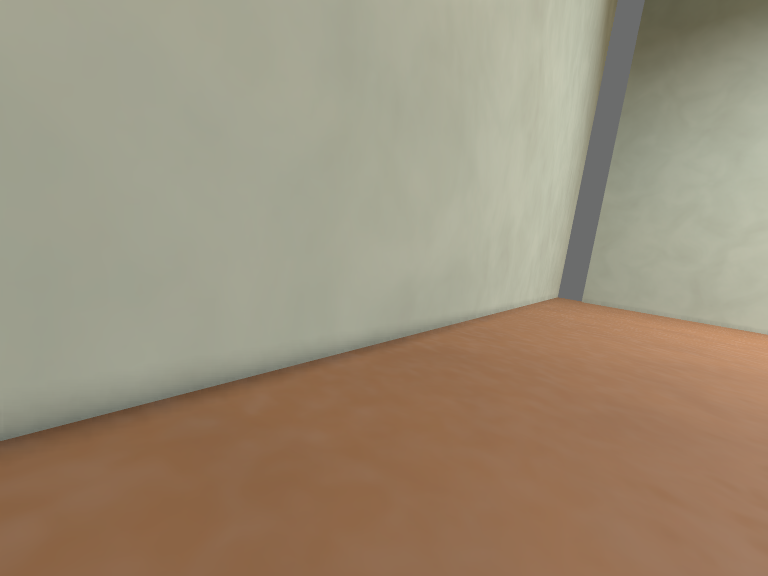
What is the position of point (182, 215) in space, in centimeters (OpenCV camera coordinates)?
(-21.2, -7.6, 35.9)

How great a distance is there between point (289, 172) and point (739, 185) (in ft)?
15.765

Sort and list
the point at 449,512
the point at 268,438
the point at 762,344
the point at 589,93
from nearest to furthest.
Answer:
the point at 449,512 < the point at 268,438 < the point at 762,344 < the point at 589,93

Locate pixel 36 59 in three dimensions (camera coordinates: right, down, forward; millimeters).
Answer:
(-257, -169, 253)

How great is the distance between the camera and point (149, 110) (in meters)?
0.318

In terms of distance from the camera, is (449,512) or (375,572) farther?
(449,512)

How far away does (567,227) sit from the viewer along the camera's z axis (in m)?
3.888

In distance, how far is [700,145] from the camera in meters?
3.575

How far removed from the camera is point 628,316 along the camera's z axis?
9.389 feet

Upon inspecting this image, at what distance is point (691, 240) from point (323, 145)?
179.83 inches

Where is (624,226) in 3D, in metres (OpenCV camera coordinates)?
(2.755, -0.704, 3.916)

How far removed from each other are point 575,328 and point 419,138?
1.224 meters

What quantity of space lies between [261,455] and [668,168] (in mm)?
4891

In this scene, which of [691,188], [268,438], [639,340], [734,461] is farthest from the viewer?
[691,188]

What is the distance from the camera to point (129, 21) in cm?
29.4

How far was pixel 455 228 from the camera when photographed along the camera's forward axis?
3.326 feet

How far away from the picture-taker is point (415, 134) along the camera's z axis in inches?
28.58

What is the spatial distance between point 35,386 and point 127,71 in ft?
0.918

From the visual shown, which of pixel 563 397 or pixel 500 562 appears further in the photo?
pixel 563 397

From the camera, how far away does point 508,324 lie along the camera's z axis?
52.83 inches

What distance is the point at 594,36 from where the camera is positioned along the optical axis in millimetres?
2898

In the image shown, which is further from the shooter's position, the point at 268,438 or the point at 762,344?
the point at 762,344

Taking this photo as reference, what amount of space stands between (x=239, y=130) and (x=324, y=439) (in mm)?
355
